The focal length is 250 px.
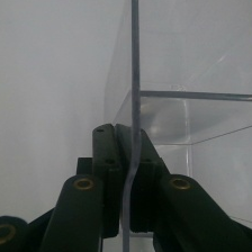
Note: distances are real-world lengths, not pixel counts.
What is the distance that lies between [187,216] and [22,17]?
0.218 m

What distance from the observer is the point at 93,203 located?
62 mm

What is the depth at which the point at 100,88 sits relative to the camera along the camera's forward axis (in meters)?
0.217

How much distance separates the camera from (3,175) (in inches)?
6.58

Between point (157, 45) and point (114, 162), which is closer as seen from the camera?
point (114, 162)

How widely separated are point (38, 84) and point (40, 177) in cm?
7.6

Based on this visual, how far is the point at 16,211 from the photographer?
16.4 cm

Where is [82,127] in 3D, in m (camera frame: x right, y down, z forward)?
(-0.036, 0.001, 0.200)

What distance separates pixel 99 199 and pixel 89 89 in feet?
0.524

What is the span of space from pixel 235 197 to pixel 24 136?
0.660 ft

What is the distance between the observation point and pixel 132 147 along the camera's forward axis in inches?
2.97

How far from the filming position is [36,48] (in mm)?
205

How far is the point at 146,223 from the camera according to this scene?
7.8cm

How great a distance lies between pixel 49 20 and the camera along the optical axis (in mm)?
217

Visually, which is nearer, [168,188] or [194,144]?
[168,188]

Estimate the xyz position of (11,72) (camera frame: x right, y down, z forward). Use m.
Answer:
(-0.094, -0.044, 0.190)

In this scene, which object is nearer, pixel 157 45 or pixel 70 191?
pixel 70 191
